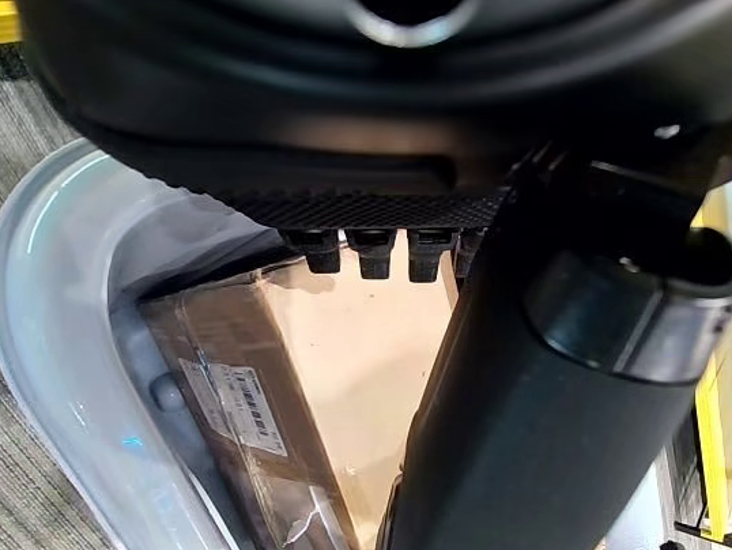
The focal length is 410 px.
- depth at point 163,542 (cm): 15
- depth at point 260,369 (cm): 26
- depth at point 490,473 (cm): 6
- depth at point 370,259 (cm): 17
